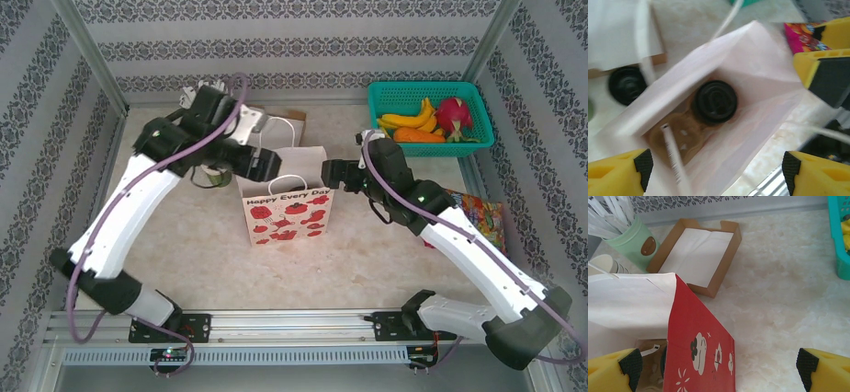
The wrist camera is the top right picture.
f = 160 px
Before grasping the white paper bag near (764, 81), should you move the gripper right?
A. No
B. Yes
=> B
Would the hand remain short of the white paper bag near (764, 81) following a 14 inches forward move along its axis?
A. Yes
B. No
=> B
